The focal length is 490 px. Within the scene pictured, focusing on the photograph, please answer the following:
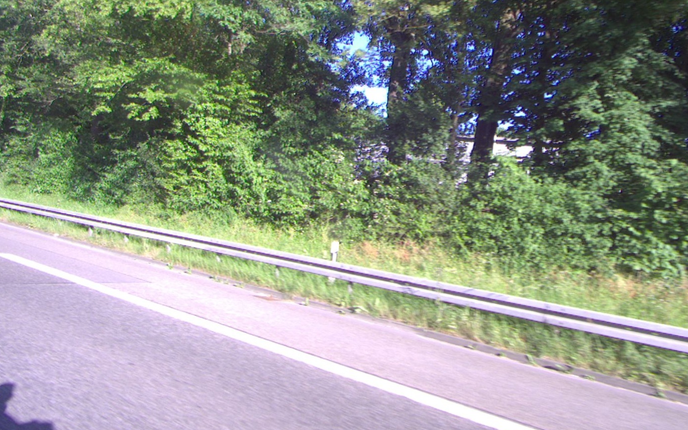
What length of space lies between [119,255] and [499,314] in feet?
34.2

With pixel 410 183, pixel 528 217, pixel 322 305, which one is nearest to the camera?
pixel 322 305

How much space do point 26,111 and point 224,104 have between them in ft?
51.1

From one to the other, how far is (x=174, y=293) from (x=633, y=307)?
27.2 ft

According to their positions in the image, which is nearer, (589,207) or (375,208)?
(589,207)

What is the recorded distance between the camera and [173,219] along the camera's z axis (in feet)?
61.0

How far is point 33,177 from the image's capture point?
26808mm

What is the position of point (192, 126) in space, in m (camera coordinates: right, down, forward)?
(-5.16, -2.94, 17.82)

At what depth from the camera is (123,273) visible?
408 inches

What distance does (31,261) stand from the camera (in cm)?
1051

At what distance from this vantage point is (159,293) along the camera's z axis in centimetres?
878

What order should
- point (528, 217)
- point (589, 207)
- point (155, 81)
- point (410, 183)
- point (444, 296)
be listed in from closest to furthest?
point (444, 296) → point (589, 207) → point (528, 217) → point (410, 183) → point (155, 81)

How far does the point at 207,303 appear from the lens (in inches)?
327

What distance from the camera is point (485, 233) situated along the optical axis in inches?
456

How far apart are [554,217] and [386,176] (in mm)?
5076

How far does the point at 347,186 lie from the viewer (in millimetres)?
14251

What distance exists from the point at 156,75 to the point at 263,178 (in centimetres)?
471

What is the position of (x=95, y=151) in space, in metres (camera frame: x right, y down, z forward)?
(-11.15, -2.76, 23.84)

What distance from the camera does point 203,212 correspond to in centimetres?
1873

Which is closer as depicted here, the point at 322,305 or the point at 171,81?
the point at 322,305

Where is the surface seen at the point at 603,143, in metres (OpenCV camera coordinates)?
(6.28, -1.67, 11.31)

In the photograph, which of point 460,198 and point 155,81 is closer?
point 460,198

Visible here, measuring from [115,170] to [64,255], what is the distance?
411 inches
